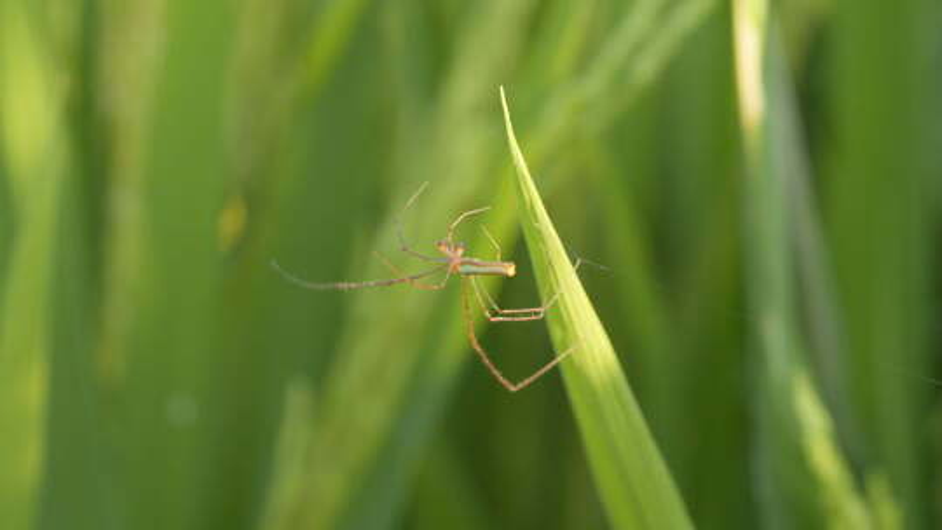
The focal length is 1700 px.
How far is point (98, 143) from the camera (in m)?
0.263
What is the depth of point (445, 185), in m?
0.211
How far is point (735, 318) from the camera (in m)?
0.253
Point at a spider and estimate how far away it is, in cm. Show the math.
Pixel: (468, 286)
Opposite edges: (273, 262), (569, 349)
Size in pixels = √((569 − 273)² + (349 − 262)²) = 309 px
Real size ≈ 4.0 cm
Depth = focal length × real size ÷ size in pixels = 1700 × 4.0 ÷ 309 = 22.0 cm
